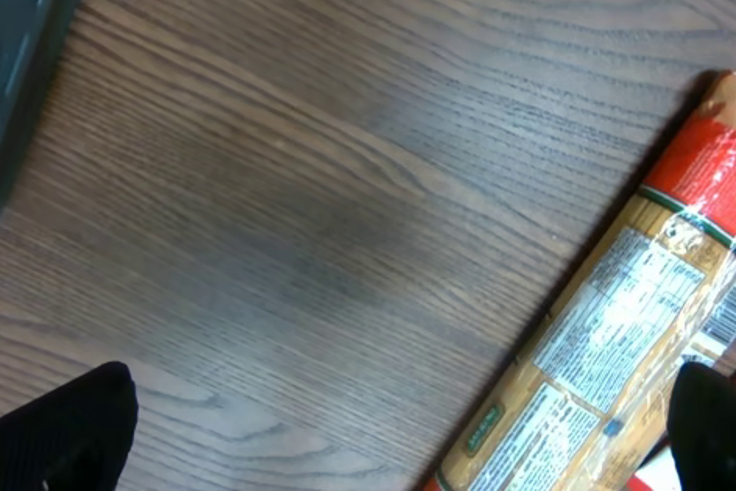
The approach-axis offset between the TCP and the pasta bag @ (643,318) is 0.12m.
Horizontally, the pasta bag @ (643,318) is offset from the gripper to the right.
